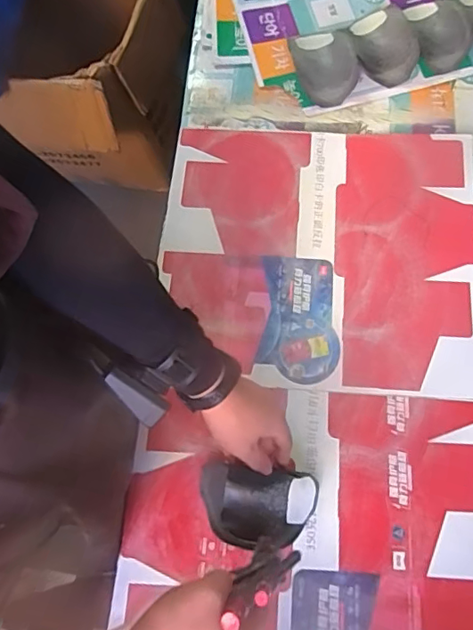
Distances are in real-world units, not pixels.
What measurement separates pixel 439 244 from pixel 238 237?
0.982 feet

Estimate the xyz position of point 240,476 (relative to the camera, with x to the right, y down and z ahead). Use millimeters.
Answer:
(8, 194, 664)

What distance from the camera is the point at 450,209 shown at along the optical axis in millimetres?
727

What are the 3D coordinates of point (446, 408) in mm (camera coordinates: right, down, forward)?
(282, 123, 680)

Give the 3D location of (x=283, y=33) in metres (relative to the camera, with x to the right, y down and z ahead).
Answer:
(0.082, -0.498, 0.829)

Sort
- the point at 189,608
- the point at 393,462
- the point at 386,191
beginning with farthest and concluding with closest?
1. the point at 386,191
2. the point at 393,462
3. the point at 189,608

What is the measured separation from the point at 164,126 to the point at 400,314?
3.286 feet

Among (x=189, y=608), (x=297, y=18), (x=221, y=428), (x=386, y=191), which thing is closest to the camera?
(x=189, y=608)

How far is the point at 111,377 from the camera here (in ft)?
1.641

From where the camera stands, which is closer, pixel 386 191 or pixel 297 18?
pixel 386 191

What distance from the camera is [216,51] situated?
33.13 inches

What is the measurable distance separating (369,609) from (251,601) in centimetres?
26.8

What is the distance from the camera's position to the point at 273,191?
2.495 ft

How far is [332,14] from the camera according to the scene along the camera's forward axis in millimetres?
827

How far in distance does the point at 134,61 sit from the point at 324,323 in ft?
3.328

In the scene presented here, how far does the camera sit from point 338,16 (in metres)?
0.825

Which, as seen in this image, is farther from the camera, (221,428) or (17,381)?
(221,428)

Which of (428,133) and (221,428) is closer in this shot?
(221,428)

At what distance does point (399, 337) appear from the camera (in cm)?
70.6

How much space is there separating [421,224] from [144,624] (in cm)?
58.5

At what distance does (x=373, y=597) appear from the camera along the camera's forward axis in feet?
2.146

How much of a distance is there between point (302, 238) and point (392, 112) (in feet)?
0.890

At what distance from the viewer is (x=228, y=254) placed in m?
0.749
